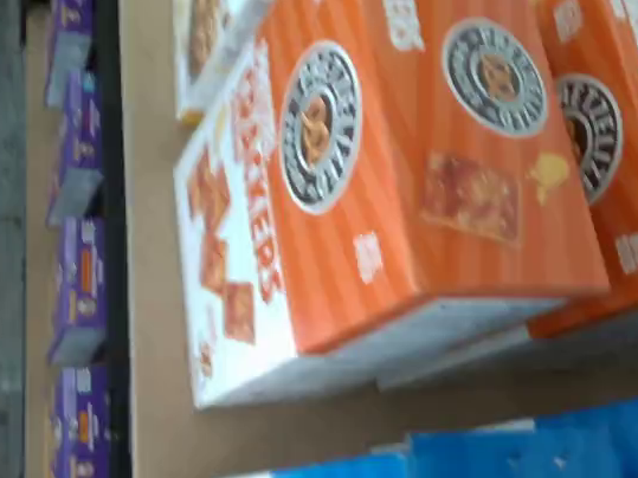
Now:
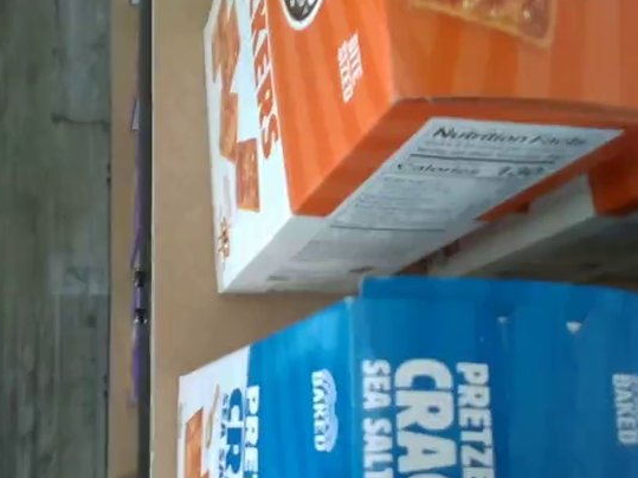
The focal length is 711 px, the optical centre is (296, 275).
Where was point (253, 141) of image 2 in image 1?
[248, 284]
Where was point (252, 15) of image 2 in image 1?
[247, 183]
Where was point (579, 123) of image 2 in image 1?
[539, 298]
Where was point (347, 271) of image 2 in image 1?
[323, 386]
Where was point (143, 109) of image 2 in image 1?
[111, 235]
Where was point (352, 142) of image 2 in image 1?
[369, 312]
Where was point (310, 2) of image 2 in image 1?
[321, 195]
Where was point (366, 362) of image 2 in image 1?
out of view
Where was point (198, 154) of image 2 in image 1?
[172, 280]
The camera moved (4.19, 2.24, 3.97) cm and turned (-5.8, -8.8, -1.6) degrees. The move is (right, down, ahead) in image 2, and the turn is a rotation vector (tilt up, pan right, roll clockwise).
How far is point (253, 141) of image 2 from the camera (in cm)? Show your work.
Same point in image 1: (248, 284)
Lens distortion: small
With the camera's turn undone = (248, 284) rotated by (5.8, 8.8, 1.6) degrees = (358, 212)
Disparity in x = 358 - 253 = 105 px
Pixels from centre = 358 - 296 = 62 px
Depth = (focal length × move right - pixels from centre × move ahead) / disparity = (711 × 4.19 - 62 × 3.97) / 105 = (2979.09 - 246.14) / 105 = 2732.95 / 105 = 26.0 cm
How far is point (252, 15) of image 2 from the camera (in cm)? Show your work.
Same point in image 1: (247, 183)
Lens distortion: small
With the camera's turn undone = (247, 183) rotated by (5.8, 8.8, 1.6) degrees = (360, 108)
Disparity in x = 360 - 252 = 108 px
Pixels from centre = 360 - 296 = 64 px
Depth = (focal length × move right - pixels from centre × move ahead) / disparity = (711 × 4.19 - 64 × 3.97) / 108 = (2979.09 - 254.08) / 108 = 2725.01 / 108 = 25.2 cm
